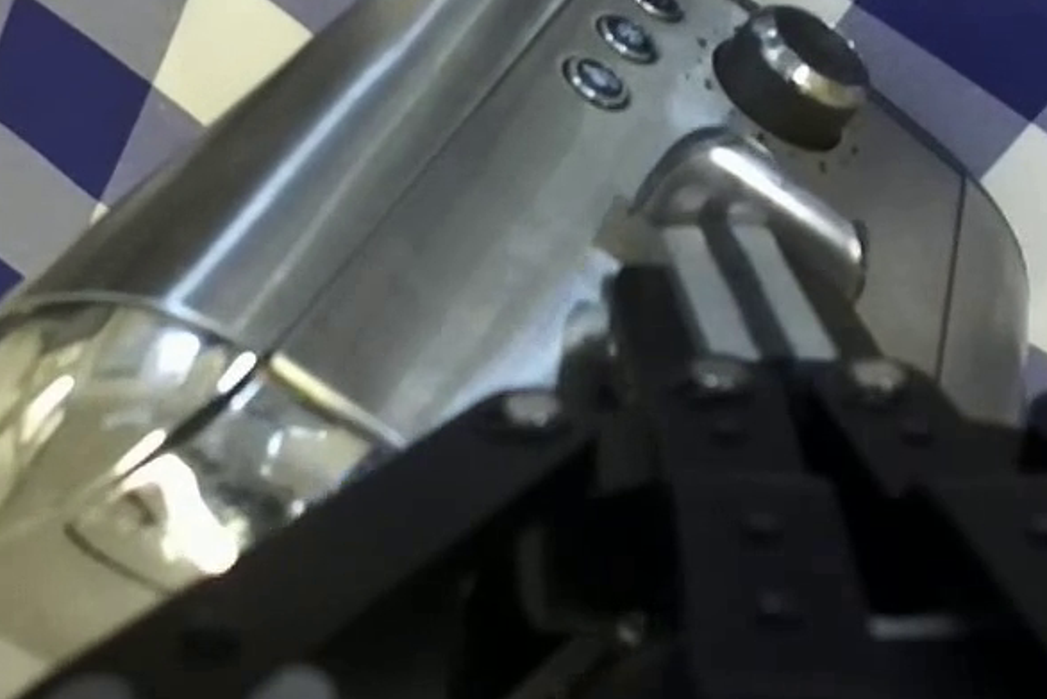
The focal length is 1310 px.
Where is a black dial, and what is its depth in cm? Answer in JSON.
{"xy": [794, 72], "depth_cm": 22.6}
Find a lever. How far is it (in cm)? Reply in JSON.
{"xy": [754, 183], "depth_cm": 20.0}
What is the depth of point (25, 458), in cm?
15.9
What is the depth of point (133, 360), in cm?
15.9
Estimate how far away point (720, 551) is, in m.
0.096
